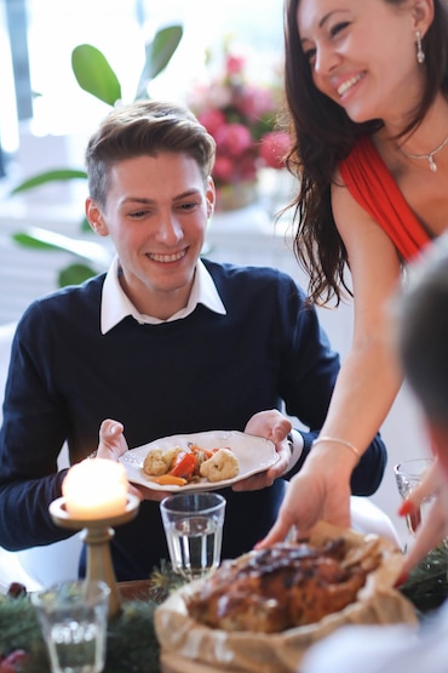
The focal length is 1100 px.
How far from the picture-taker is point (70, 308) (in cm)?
230

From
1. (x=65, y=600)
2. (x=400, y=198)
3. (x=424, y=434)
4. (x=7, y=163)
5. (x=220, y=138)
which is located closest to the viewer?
(x=424, y=434)

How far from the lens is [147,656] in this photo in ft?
4.47

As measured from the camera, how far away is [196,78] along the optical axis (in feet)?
13.7

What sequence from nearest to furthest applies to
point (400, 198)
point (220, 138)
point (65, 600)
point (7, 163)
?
point (65, 600), point (400, 198), point (220, 138), point (7, 163)

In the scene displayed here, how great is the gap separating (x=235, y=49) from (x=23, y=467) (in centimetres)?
242

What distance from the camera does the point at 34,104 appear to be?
4.91m

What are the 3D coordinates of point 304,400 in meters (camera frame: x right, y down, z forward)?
(0.17, 0.14, 2.34)

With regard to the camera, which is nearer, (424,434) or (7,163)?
(424,434)

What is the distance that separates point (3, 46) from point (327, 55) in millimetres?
3201

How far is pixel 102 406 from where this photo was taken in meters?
2.24

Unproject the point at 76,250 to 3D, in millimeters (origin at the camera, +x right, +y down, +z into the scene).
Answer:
(-441, -258, 3311)

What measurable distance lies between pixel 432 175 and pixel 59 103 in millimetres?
3010

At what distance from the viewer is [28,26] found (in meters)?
4.77

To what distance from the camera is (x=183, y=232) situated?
2.19 meters

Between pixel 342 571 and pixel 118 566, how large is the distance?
3.35ft

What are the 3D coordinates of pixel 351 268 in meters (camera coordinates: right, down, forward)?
(0.24, -0.13, 2.05)

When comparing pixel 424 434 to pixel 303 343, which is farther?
pixel 303 343

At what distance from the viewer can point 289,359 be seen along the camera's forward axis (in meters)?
2.34

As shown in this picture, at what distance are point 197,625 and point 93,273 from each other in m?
2.31

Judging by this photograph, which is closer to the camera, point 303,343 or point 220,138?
point 303,343

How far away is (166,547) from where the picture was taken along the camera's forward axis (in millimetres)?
2191

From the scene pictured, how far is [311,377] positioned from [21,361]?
0.60 m
